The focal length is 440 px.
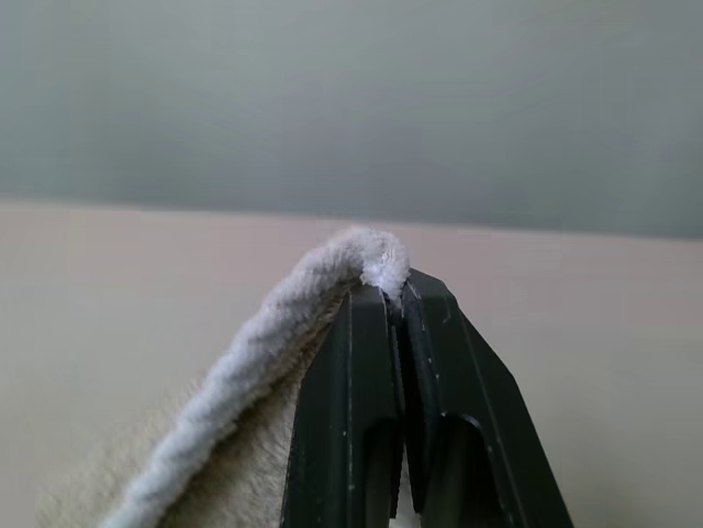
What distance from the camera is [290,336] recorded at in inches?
3.91

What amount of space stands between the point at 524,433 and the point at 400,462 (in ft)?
0.060

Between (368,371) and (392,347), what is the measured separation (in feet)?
0.035

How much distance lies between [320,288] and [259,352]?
0.023m

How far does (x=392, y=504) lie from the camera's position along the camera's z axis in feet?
0.226

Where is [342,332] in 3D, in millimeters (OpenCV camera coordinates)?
(-1, 11, 72)

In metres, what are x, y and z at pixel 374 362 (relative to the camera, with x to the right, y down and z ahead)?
(0.004, 0.015, 0.065)

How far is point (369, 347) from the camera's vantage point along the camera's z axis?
68 millimetres

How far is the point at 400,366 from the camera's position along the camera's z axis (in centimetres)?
7.7

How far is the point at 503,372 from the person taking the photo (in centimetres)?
6.6

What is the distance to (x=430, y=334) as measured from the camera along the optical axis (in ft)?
0.228

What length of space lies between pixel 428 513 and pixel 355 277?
1.87 inches

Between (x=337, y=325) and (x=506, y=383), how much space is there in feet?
0.093

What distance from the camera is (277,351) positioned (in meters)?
0.102

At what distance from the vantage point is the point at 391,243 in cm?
9.4

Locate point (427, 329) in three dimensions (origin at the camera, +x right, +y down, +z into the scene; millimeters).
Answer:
(13, 11, 71)

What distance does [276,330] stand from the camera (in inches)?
3.90
